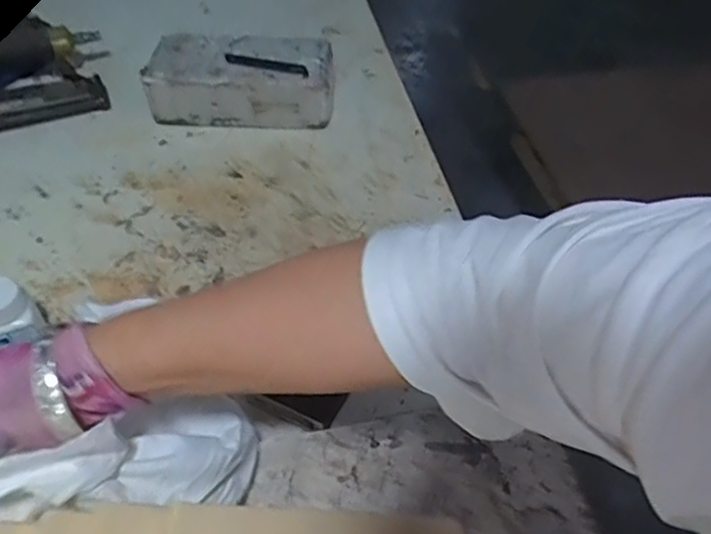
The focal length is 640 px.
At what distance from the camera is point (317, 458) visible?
46.9cm

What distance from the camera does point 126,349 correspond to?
0.316 meters

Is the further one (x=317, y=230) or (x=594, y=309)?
(x=317, y=230)

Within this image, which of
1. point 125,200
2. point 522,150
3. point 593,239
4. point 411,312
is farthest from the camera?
point 522,150

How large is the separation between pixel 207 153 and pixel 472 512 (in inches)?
19.09

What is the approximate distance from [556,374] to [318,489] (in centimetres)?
25.6

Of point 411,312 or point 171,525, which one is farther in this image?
point 171,525

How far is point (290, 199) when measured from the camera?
674 mm

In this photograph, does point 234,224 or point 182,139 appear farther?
point 182,139

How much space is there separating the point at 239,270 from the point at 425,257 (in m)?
0.351

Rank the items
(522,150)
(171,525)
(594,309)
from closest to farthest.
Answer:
(594,309) → (171,525) → (522,150)

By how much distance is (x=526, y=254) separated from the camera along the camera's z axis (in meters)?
0.267

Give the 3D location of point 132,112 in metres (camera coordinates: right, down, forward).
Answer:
(-0.275, -0.191, 0.794)

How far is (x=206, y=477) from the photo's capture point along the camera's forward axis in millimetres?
383

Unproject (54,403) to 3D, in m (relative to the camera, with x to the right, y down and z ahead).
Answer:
(-0.144, 0.065, 0.308)

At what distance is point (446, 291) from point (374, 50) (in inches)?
26.77

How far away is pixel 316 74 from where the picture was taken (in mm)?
734

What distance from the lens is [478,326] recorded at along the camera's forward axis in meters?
0.268

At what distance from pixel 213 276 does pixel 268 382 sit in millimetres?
302

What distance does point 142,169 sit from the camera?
71.7 centimetres

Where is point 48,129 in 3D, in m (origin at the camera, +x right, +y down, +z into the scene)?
(-0.355, -0.159, 0.746)

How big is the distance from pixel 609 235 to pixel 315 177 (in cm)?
48.2

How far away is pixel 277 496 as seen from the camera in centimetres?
44.6
